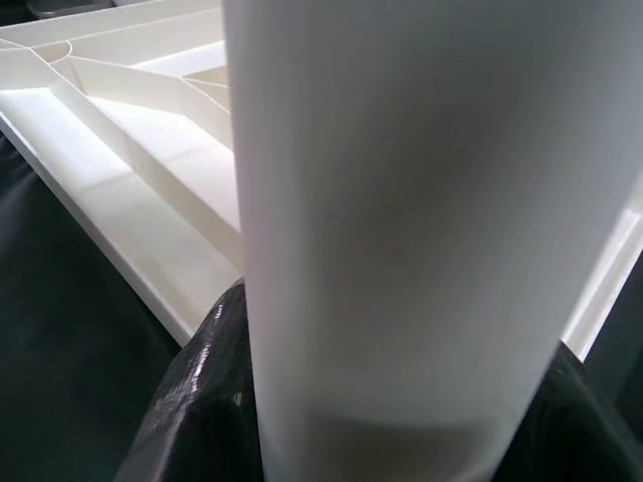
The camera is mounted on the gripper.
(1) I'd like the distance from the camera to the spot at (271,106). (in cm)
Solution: I'd estimate 5 centimeters.
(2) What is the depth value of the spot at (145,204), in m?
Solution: Roughly 0.20 meters.
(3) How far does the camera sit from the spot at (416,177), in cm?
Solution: About 5 centimeters from the camera.
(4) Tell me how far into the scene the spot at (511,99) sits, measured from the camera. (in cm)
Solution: It's 4 centimeters away.
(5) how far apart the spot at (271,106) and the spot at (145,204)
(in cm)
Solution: That's roughly 16 centimeters.
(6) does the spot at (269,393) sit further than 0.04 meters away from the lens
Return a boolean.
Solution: True
